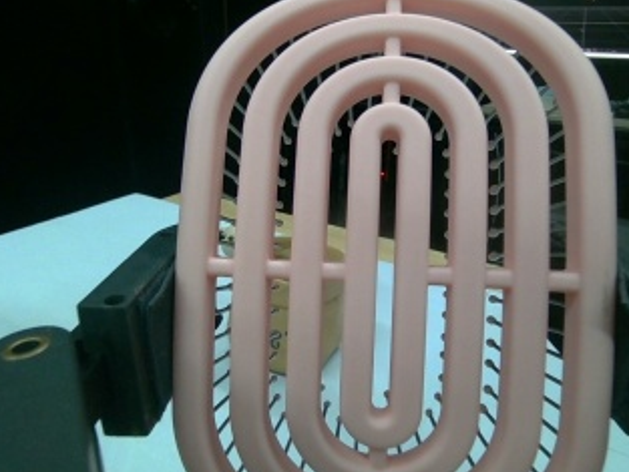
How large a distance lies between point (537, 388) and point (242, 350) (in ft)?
0.15

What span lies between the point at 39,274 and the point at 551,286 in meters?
0.48

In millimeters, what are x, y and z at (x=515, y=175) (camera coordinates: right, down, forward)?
(33, -10, 69)

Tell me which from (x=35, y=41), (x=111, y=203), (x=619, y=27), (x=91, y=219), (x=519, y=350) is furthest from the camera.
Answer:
(x=619, y=27)

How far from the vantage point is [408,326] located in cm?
6.8

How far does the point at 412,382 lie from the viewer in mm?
68

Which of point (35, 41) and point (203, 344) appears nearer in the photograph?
point (203, 344)

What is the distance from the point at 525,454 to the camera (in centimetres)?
6.6

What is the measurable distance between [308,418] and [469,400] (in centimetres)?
2.6

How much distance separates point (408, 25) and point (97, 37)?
4.769ft

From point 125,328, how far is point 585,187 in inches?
2.90

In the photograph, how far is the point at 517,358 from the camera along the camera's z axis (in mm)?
65

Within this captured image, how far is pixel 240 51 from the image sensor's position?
84mm

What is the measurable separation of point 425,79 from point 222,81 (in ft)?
0.12

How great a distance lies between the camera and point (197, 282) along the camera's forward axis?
0.242 feet

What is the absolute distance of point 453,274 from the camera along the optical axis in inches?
2.69

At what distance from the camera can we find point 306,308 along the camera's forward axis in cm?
7.1

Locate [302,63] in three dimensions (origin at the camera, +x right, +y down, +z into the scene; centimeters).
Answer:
(-0.2, -3.0, 7.7)

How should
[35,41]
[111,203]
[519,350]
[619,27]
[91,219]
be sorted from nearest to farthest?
[519,350] < [91,219] < [111,203] < [35,41] < [619,27]

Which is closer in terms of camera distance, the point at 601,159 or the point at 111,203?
the point at 601,159

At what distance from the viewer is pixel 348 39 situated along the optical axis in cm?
7.7

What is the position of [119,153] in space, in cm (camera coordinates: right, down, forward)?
(-60.2, -25.5, 137.5)
